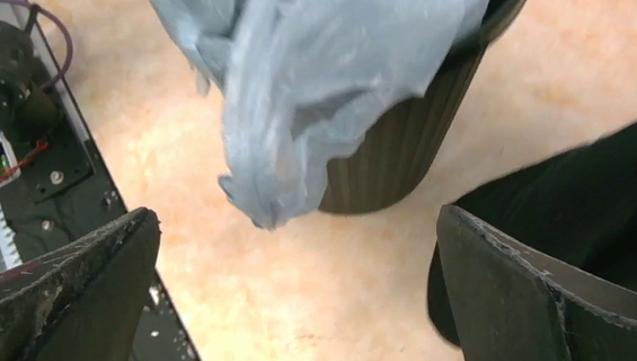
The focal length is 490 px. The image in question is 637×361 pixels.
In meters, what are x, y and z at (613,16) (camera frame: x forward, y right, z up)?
(0.566, 0.349, 0.194)

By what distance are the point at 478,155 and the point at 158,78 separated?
38.2 centimetres

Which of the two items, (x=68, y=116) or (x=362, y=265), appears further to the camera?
(x=68, y=116)

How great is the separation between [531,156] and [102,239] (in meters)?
0.480

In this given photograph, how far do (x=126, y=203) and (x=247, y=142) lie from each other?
1.327ft

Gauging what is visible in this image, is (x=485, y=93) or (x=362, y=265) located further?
(x=485, y=93)

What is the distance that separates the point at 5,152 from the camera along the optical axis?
55.5 centimetres

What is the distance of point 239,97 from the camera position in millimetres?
162

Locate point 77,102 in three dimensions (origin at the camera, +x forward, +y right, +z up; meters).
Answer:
(0.580, -0.294, 0.095)

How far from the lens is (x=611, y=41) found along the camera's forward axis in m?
0.552

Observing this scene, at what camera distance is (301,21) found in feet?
0.547

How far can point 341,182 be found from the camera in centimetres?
40.0

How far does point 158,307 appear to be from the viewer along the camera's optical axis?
0.473m

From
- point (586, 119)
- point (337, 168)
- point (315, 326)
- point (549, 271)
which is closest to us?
point (549, 271)

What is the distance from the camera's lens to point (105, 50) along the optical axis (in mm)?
609

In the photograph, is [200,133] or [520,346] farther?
[200,133]

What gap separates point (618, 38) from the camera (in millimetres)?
553

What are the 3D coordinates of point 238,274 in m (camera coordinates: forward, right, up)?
(0.482, -0.079, -0.091)

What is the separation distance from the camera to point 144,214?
0.137m

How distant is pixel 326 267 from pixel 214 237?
0.387 feet

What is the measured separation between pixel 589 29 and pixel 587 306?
58.9cm

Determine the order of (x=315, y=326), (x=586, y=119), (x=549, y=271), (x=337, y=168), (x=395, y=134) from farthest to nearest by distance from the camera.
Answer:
(x=586, y=119) > (x=315, y=326) > (x=337, y=168) > (x=395, y=134) > (x=549, y=271)
